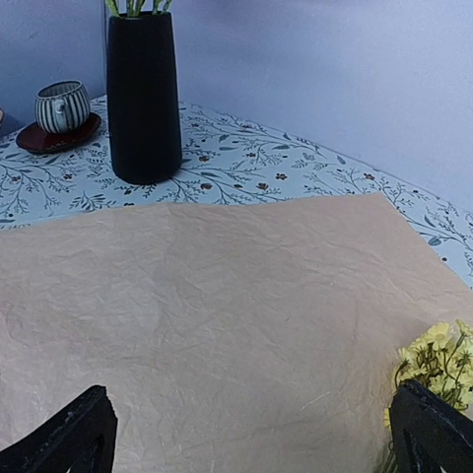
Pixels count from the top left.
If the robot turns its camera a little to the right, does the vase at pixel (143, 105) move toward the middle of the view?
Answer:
No.
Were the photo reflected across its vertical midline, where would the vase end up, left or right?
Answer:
Right.
